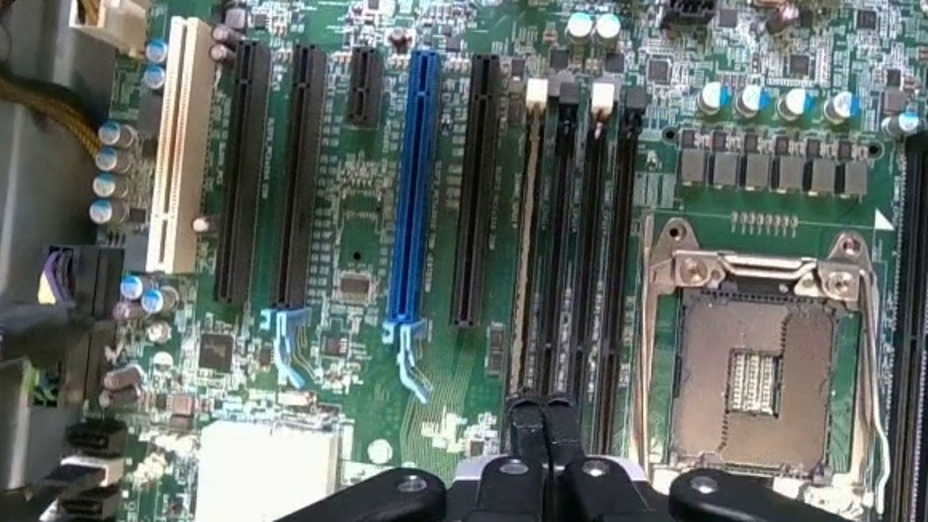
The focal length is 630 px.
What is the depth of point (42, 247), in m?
0.207
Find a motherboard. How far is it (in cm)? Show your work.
Pixel: (421, 183)
Edges: (101, 233), (903, 203)
Size in the image = √((903 - 101)² + (233 - 203)²) = 803 px
Actual size ≈ 27.5 cm
Distance from the camera = focal length × actual size / size in the image = 630 × 27.5 / 803 = 21.6 cm
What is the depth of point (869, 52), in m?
0.207
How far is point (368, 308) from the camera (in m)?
0.216
